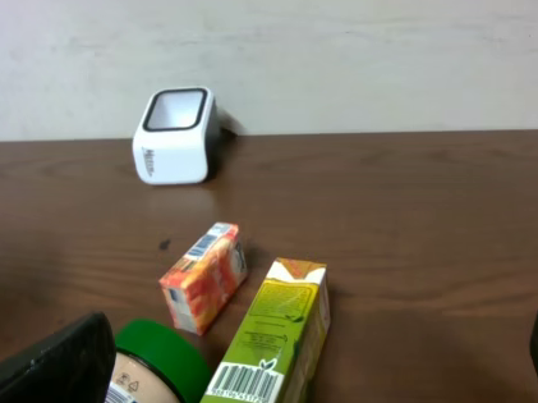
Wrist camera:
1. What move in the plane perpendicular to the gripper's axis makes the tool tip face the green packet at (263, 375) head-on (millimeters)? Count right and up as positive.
[-26, -98]
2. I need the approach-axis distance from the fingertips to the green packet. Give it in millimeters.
79
